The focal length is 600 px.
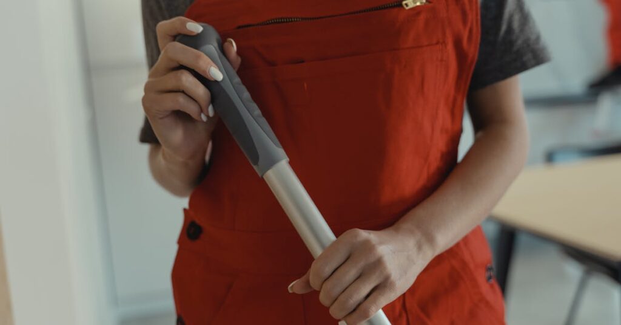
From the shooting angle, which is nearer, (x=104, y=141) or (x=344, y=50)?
(x=344, y=50)

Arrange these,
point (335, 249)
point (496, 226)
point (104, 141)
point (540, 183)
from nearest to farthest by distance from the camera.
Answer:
point (335, 249) < point (540, 183) < point (104, 141) < point (496, 226)

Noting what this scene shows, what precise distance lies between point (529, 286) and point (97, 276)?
1.90 m

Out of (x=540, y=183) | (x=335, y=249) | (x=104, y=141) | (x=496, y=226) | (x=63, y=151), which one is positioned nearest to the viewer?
(x=335, y=249)

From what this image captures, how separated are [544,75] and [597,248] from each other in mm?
1815

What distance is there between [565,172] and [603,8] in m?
1.43

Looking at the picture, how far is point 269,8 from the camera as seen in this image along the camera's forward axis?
0.61 meters

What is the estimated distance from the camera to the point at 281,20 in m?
0.61

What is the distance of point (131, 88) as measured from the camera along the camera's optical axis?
215 centimetres

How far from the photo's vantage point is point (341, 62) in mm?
609

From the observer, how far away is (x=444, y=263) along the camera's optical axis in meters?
0.65

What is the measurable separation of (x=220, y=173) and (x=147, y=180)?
1.63 m

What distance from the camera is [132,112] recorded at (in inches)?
84.8

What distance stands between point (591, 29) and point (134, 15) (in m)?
2.09

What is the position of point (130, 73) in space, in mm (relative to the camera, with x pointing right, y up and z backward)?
(-643, 319, -2135)

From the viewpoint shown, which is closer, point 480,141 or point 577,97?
point 480,141

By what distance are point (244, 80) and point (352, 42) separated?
12cm

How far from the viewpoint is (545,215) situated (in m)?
1.43

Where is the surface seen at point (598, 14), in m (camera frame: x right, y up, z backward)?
(1.37, 0.70, -2.83)

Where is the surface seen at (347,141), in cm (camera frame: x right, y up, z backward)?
(4, 2, -61)

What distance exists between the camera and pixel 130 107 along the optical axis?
2.15 m

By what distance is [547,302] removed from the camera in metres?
2.36

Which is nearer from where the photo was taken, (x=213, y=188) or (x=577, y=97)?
(x=213, y=188)
